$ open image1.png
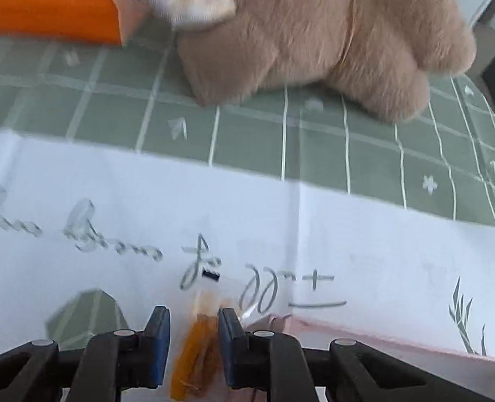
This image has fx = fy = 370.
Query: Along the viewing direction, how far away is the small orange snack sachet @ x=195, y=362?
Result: The camera is separated from the small orange snack sachet @ x=195, y=362 by 15.2 centimeters.
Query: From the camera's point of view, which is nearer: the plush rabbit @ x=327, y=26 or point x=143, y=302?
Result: In the comparison between the plush rabbit @ x=327, y=26 and point x=143, y=302, the closer to the camera is point x=143, y=302.
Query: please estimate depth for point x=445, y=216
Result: From the viewpoint of this photo, point x=445, y=216 is 24.1 centimeters away.
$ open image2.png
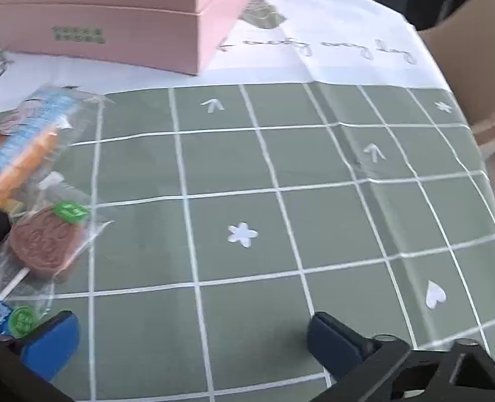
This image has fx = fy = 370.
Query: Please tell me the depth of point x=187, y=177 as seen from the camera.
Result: Point x=187, y=177 lies at roughly 19.9 centimeters from the camera.
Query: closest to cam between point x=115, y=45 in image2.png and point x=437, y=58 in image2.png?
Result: Looking at point x=115, y=45 in image2.png and point x=437, y=58 in image2.png, the camera sits closer to point x=115, y=45 in image2.png.
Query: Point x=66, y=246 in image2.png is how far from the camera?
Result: The depth of point x=66, y=246 in image2.png is 15.4 centimeters.
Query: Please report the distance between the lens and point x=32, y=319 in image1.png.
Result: The image puts point x=32, y=319 in image1.png at a depth of 15.5 centimeters.
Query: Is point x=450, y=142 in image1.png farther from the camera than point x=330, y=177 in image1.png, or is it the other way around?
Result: Comparing point x=450, y=142 in image1.png with point x=330, y=177 in image1.png, the object at greater depth is point x=450, y=142 in image1.png.
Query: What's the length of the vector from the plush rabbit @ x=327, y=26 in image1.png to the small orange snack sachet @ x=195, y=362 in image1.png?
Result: The plush rabbit @ x=327, y=26 in image1.png and the small orange snack sachet @ x=195, y=362 in image1.png sit about 19.9 centimeters from each other.
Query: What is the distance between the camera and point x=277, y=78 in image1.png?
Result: Looking through the camera, point x=277, y=78 in image1.png is about 23.0 centimeters away.
